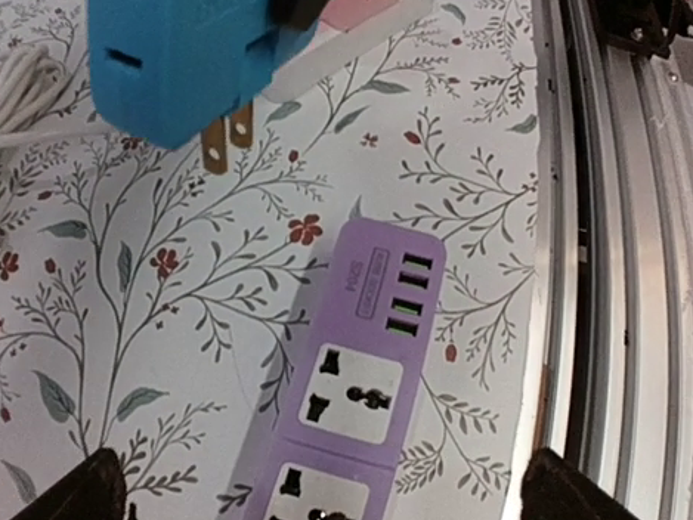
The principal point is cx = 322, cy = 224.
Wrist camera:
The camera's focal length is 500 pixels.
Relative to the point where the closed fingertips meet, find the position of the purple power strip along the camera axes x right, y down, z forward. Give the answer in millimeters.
(-2, 48, 72)
